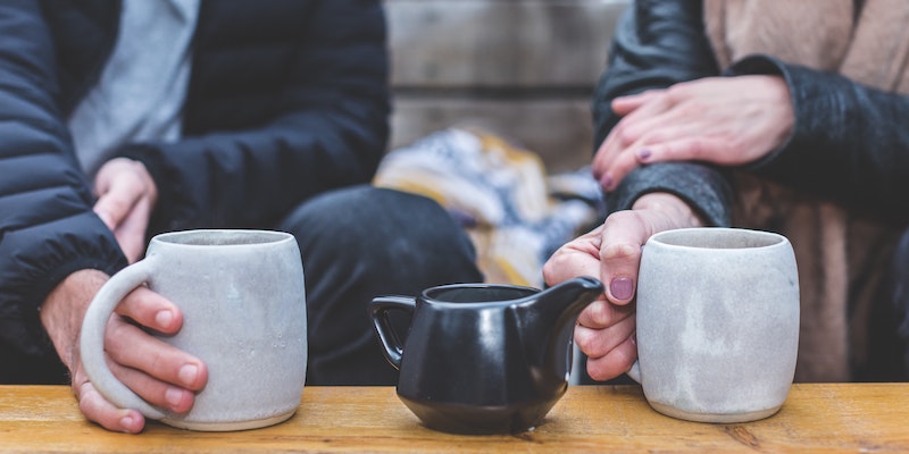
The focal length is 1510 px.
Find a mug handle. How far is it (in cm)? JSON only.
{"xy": [98, 337], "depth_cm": 84.2}
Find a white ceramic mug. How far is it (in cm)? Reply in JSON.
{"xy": [218, 325], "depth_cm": 85.3}
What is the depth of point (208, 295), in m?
0.85
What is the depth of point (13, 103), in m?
1.13
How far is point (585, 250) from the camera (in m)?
0.96
